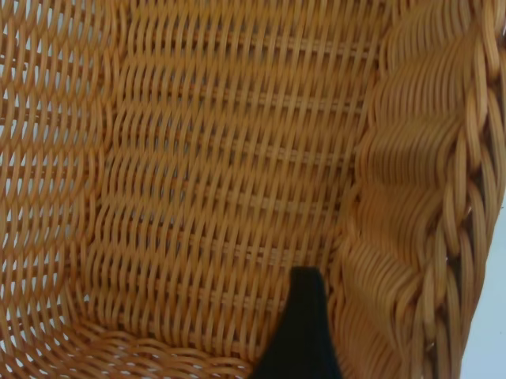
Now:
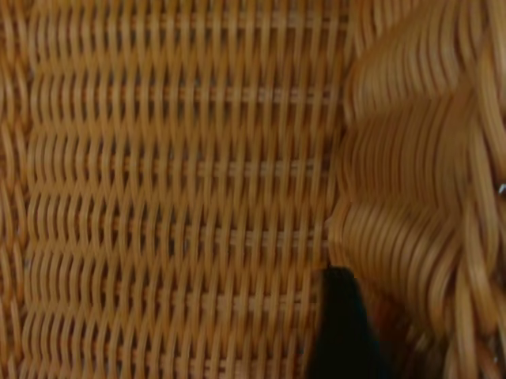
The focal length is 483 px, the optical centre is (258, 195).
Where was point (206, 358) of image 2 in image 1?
[248, 244]
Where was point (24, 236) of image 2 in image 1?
[109, 142]
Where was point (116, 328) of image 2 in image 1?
[179, 217]
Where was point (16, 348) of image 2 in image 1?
[89, 231]
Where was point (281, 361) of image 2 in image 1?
[307, 251]
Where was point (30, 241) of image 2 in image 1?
[112, 147]
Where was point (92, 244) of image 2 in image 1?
[168, 150]
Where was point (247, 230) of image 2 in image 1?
[293, 149]
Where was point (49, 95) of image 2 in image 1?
[145, 32]
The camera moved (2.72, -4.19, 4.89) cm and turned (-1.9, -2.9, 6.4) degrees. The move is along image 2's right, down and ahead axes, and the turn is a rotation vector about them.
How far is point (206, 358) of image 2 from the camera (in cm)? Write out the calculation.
Match in image 1: (248, 244)
Lens distortion: small
Without the rotation = (248, 244) rotated by (1.9, 2.9, -6.4) degrees = (277, 227)
Shift in y = 227 - 358 = -131 px
Pixels from centre = 227 - 195 = 32 px
Depth = (focal length * move down - pixels from centre * move ahead) / shift = (483 * (-4.19) - 32 * 4.89) / (-131) = (-2023.77 - 156.48) / (-131) = -2180.25 / (-131) = 16.6 cm
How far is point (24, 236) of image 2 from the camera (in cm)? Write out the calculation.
Match in image 1: (109, 142)
Lens distortion: small
Without the rotation = (109, 142) rotated by (1.9, 2.9, -6.4) degrees = (129, 142)
Shift in x = 129 - 24 = 105 px
Pixels from centre = 129 - 258 = -129 px
Depth = (focal length * move right - pixels from centre * move ahead) / shift = (483 * 2.72 - (-129) * 4.89) / 105 = (1313.76 - (-630.81)) / 105 = 1944.57 / 105 = 18.5 cm
